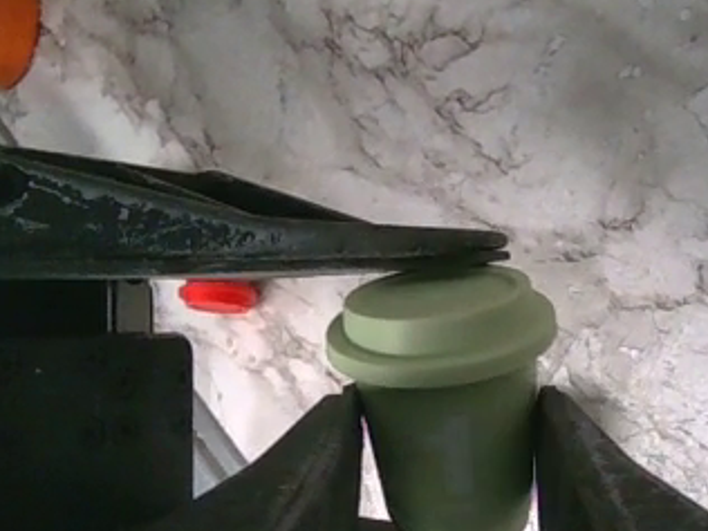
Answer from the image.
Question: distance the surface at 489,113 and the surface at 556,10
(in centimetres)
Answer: 4.7 cm

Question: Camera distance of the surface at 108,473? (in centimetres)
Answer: 17.9 cm

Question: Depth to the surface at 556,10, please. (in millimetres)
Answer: 333 mm

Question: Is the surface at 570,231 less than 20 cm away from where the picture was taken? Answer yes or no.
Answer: no

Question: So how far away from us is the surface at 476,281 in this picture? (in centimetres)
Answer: 13.9 cm

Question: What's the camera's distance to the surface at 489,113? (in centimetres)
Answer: 35.1 cm

